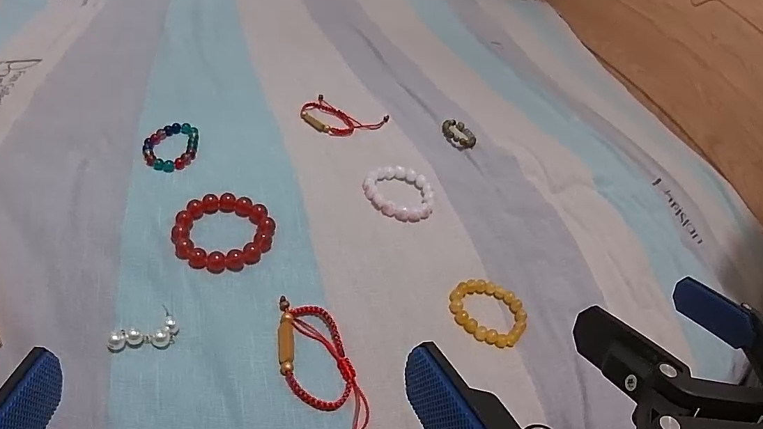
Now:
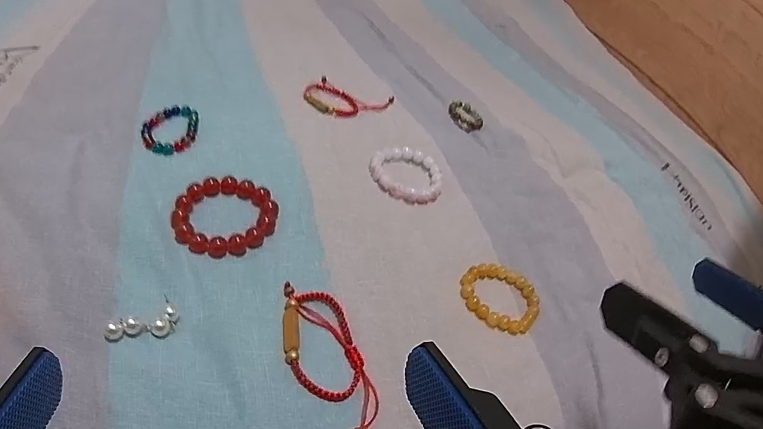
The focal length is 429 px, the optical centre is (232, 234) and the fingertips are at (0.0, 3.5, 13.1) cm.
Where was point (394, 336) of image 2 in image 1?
[386, 348]
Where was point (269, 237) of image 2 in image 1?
[265, 253]
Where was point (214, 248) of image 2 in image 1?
[212, 263]
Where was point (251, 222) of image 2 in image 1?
[249, 238]
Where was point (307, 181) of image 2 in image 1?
[303, 199]
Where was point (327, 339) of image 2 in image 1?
[321, 352]
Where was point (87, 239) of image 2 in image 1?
[89, 253]
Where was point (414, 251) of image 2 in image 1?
[406, 268]
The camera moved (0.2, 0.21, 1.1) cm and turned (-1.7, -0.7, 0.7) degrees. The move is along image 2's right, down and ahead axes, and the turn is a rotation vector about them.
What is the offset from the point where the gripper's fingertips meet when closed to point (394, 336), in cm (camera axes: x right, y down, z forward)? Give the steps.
Same point in image 1: (386, 348)
Lens distortion: small
With the camera's turn undone = (386, 348) rotated by (1.7, 0.7, -0.7) degrees = (392, 333)
Parallax in y = 333 - 336 = -3 px, too small to triangulate
Estimated depth ≈ 25.2 cm
Right of the camera ≈ 10.3 cm
Down from the camera ≈ 6.4 cm
Offset = (right, down, depth) - fingertips = (10.3, 6.4, 25.2) - (0.0, 3.5, 13.1) = (10.3, 2.9, 12.1) cm
Is that point where the fingertips would close? no
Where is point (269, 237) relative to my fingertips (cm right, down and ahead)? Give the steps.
Same point in image 1: (265, 253)
Lens distortion: small
With the camera's turn undone = (265, 253) rotated by (1.7, 0.7, -0.7) degrees = (270, 240)
Parallax in y = 240 - 237 = 3 px, too small to triangulate
Estimated depth ≈ 30.3 cm
Right of the camera = (x - centre x) · depth / focal length = (269 - 232) · 30.3 / 429 = 2.6 cm
Down from the camera = (y - centre y) · depth / focal length = (237 - 234) · 30.3 / 429 = 0.2 cm
Offset = (right, down, depth) - fingertips = (2.6, 0.2, 30.3) - (0.0, 3.5, 13.1) = (2.6, -3.3, 17.2) cm
Is that point where the fingertips would close? no
